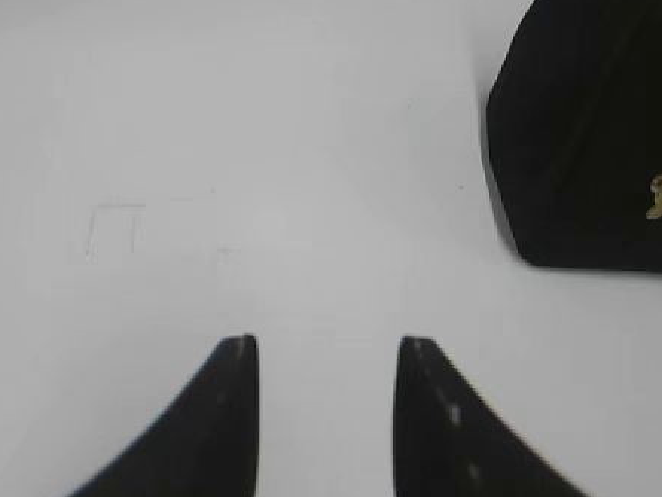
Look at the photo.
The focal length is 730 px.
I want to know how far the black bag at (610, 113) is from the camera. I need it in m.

0.357

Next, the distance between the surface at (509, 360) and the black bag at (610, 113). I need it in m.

0.138

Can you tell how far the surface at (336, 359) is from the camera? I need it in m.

0.391

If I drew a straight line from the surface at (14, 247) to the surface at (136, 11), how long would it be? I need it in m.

0.222

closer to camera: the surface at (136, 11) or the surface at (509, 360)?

surface at (509, 360)

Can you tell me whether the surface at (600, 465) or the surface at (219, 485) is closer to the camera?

surface at (219, 485)

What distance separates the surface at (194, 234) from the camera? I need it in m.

0.429

